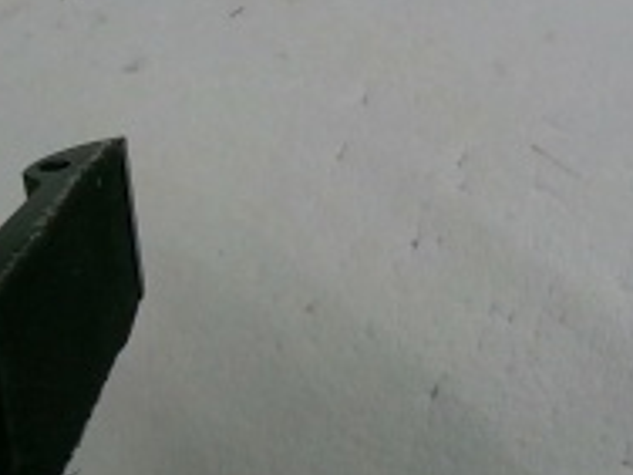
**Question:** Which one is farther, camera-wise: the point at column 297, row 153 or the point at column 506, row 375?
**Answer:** The point at column 297, row 153 is further away.

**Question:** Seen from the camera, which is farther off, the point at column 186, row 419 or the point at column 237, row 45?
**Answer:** The point at column 237, row 45, it's more distant.

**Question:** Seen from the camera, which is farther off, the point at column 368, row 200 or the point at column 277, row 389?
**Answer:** I think the point at column 368, row 200.

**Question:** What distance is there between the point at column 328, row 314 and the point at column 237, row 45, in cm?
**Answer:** The distance is about 7.7 cm.

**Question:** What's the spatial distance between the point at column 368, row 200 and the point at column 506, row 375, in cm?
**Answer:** 4.7 cm

